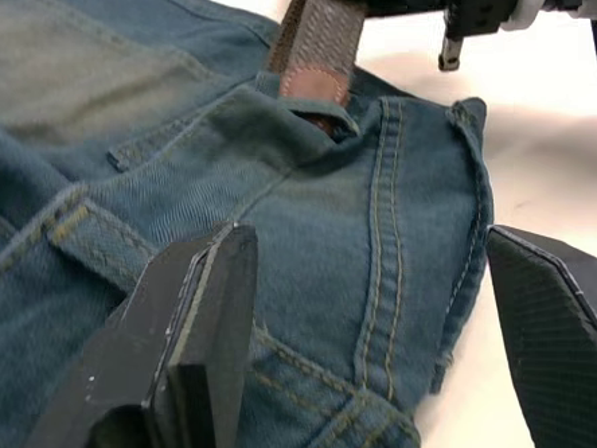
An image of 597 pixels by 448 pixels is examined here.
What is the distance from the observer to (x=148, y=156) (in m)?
0.224

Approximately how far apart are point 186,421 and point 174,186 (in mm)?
155

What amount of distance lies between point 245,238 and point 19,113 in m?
0.192

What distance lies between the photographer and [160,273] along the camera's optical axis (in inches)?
2.89

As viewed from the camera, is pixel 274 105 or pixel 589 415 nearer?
pixel 589 415

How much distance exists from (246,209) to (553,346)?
0.496ft

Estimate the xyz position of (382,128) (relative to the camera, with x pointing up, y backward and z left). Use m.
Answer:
(0.046, -0.255, -0.041)

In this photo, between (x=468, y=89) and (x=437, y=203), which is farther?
(x=468, y=89)

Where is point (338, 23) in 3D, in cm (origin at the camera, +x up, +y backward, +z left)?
(10.0, -26.3, -2.0)

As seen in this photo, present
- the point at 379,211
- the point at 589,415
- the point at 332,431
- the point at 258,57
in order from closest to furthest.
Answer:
the point at 589,415, the point at 332,431, the point at 379,211, the point at 258,57

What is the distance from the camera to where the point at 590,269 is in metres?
0.070

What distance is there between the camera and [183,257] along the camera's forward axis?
0.250 ft

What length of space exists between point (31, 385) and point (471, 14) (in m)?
0.242

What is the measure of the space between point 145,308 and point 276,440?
88 millimetres

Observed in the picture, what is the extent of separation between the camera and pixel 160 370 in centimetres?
5.9

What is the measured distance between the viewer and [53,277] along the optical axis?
0.156 meters

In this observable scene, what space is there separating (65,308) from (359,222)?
0.362 ft

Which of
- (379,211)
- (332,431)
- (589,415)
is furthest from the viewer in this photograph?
(379,211)

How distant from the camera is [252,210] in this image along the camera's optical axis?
0.685 ft

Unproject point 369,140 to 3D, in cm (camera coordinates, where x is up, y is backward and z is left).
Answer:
(4.0, -25.3, -3.4)

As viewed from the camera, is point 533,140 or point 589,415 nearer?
point 589,415

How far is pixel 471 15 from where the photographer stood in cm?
25.7

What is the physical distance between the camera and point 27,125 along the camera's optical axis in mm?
228
